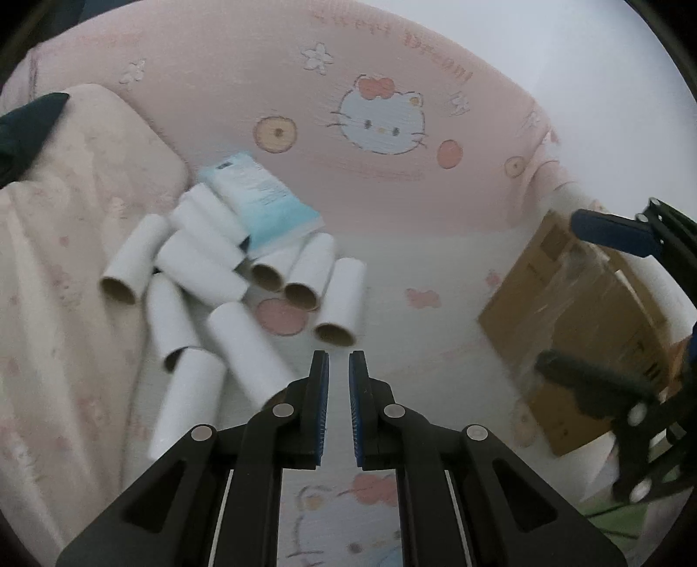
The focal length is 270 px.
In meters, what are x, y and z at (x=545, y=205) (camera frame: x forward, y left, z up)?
(0.482, -0.481, 0.198)

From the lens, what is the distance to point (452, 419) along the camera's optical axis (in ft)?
0.822

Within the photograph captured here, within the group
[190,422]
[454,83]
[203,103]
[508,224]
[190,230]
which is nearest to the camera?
[190,422]

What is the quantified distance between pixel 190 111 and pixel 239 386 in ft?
1.306

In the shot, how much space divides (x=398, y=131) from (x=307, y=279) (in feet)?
1.174

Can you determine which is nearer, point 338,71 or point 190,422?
point 190,422

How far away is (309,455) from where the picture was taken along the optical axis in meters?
0.065

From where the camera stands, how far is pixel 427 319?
347 millimetres

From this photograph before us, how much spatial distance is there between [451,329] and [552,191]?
464mm

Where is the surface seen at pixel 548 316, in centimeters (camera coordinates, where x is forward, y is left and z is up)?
(24.6, -24.1, -3.3)

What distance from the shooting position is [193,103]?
0.296 meters

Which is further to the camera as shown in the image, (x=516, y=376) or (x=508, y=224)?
(x=508, y=224)

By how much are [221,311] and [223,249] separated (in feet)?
0.282

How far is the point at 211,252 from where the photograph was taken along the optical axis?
0.878 ft

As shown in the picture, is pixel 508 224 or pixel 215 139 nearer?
pixel 215 139

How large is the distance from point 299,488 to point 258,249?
0.250 m

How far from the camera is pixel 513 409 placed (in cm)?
26.9

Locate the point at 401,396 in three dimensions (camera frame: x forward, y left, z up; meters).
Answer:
(0.261, -0.061, -0.112)

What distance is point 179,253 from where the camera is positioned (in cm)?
23.4

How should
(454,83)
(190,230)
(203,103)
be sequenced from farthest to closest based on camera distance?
1. (454,83)
2. (203,103)
3. (190,230)

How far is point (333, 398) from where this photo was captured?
0.800 ft

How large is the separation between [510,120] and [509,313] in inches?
20.04

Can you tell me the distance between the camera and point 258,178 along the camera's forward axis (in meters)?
0.321
